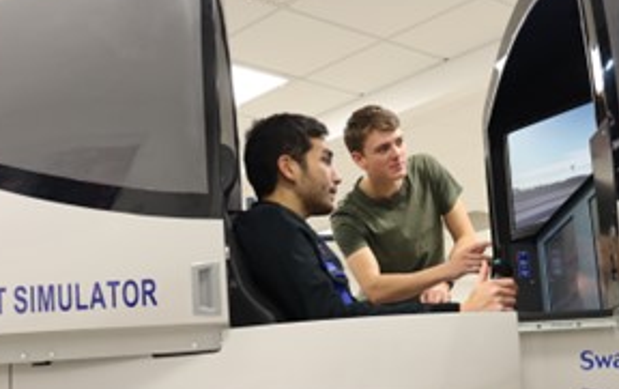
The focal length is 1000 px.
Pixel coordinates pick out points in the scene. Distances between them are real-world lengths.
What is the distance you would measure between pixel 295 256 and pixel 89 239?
328 millimetres

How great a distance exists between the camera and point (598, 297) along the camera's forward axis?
152 cm

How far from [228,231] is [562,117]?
77cm

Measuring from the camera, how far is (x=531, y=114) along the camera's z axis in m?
1.97

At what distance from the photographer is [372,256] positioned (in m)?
2.71

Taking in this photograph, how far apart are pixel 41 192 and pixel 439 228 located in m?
1.75

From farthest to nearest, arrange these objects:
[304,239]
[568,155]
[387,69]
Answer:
[387,69]
[568,155]
[304,239]

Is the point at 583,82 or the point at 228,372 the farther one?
the point at 583,82

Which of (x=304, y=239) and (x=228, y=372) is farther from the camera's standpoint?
(x=304, y=239)

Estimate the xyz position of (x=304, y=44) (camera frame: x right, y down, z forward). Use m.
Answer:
(-0.03, -0.87, 5.91)

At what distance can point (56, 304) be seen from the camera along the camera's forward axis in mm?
1189

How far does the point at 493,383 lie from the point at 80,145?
1.92ft

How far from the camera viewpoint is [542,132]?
1914 mm

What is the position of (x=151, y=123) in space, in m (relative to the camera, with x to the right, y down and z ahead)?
(-0.20, -0.09, 1.27)

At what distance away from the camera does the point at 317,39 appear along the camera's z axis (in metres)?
5.86

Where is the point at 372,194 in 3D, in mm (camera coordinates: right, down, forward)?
(177, 1, 2761)

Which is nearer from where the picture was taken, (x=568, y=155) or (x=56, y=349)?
(x=56, y=349)

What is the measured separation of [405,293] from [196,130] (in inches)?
44.5

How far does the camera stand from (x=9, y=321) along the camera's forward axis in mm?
1195

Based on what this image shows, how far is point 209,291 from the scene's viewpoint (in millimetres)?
1212

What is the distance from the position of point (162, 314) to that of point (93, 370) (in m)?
0.12

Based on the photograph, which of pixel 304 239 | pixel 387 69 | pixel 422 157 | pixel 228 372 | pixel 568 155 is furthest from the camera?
pixel 387 69

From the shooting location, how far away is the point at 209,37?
1.33 meters
